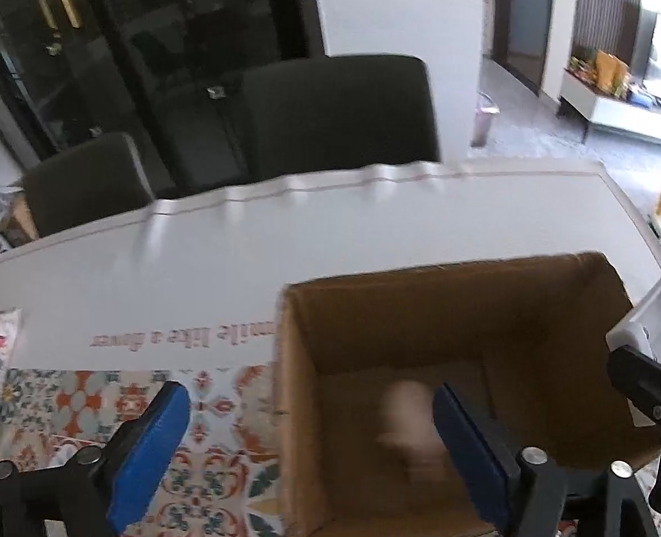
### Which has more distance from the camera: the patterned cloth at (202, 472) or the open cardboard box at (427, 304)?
the patterned cloth

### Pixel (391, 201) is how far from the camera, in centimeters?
around 46.6 centimeters

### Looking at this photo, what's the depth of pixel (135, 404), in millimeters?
around 320 millimeters

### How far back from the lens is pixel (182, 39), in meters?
around 1.042 meters

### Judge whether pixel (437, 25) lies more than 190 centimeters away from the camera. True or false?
false

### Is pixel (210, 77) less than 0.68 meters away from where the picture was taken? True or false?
false

